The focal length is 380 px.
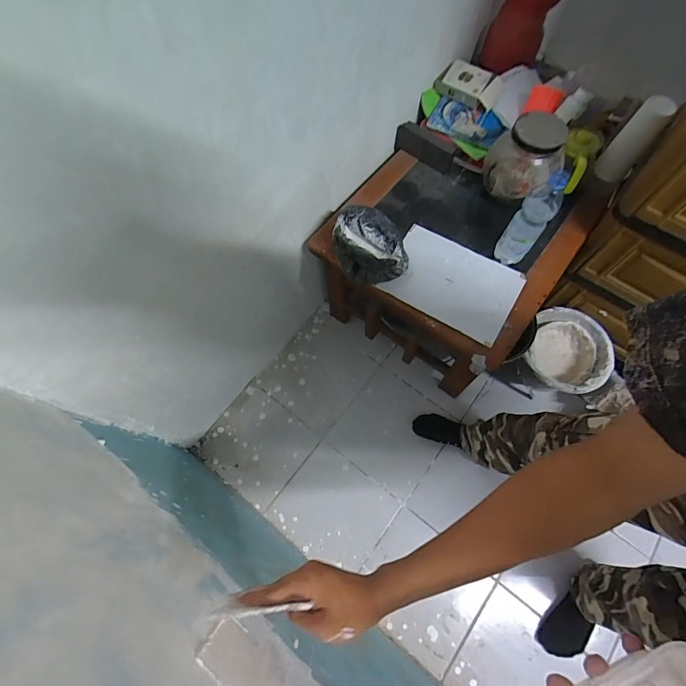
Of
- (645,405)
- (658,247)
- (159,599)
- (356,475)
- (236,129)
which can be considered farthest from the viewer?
(356,475)

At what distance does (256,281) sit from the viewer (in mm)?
849

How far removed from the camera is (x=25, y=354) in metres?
0.505

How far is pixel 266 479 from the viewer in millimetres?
1034

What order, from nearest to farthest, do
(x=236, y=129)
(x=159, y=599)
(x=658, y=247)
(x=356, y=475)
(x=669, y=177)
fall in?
1. (x=159, y=599)
2. (x=236, y=129)
3. (x=669, y=177)
4. (x=658, y=247)
5. (x=356, y=475)

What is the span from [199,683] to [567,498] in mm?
355

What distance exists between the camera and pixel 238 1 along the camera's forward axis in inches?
18.47

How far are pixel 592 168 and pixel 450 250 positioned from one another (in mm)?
406

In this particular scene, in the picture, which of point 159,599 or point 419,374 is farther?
point 419,374

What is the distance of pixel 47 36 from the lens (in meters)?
0.329

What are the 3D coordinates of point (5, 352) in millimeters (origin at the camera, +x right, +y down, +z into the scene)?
(-425, 13, 481)

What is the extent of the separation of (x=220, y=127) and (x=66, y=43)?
0.196 meters

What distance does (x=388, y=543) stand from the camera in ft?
3.222

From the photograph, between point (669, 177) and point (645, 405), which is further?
point (669, 177)

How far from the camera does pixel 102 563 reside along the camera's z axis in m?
0.359

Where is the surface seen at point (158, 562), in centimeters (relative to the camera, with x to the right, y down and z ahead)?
(-21.0, 25.0, 43.5)

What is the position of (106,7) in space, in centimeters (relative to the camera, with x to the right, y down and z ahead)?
(-22.1, -31.5, 35.8)

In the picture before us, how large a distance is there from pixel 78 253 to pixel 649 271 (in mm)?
1070

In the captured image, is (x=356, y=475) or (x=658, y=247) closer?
(x=658, y=247)

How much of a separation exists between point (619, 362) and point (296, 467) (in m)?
0.956

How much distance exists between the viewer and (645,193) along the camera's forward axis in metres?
0.752

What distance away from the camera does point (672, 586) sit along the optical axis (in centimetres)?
68.9

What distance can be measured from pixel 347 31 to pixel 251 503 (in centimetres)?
102.2
